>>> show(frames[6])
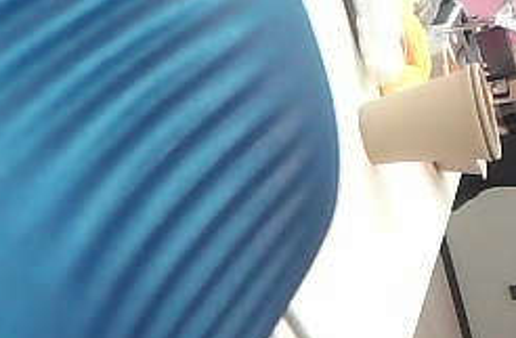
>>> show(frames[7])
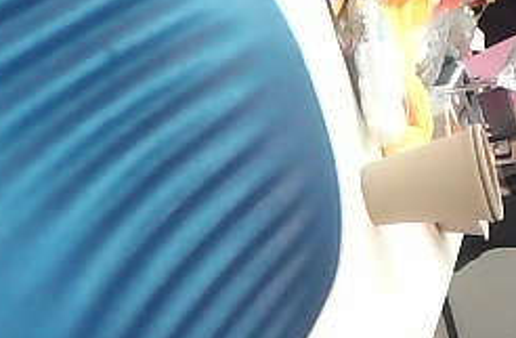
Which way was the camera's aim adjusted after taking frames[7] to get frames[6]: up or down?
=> Down.
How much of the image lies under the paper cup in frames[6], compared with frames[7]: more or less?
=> More.
